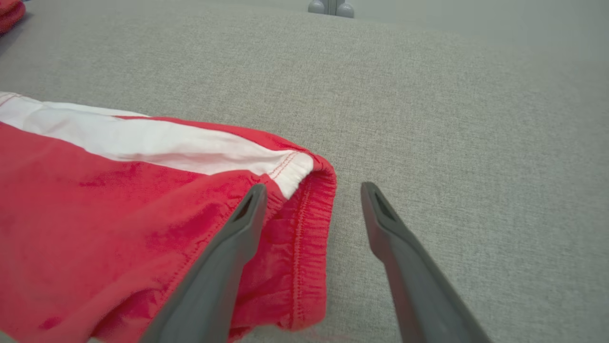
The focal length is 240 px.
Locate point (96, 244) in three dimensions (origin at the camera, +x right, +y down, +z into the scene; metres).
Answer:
(-0.120, 0.043, 0.132)

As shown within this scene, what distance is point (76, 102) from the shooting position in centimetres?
21.3

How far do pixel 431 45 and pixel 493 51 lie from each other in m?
0.069

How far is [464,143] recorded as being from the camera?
187mm

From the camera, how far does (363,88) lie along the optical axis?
214 millimetres

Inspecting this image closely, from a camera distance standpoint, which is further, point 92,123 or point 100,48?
point 100,48

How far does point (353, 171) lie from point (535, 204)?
0.134m

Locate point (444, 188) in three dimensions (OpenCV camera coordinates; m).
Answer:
(0.102, 0.014, 0.168)

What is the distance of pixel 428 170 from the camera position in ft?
0.574

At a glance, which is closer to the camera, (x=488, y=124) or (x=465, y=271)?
(x=465, y=271)

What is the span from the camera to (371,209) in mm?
89

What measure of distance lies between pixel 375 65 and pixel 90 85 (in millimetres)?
280

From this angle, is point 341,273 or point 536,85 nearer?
point 341,273

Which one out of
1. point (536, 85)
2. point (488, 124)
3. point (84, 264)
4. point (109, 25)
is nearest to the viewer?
point (84, 264)

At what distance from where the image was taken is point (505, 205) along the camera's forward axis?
163mm

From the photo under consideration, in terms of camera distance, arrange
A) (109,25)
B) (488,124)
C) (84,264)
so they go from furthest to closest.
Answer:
(109,25)
(488,124)
(84,264)

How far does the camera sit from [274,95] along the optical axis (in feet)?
0.689

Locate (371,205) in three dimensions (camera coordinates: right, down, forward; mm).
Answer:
(26, 14, 91)

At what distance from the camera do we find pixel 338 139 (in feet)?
0.614

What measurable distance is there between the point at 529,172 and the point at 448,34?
0.179 metres

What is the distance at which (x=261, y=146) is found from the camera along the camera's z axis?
5.24 inches

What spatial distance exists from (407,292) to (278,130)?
0.152 m

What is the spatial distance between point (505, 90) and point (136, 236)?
321 millimetres
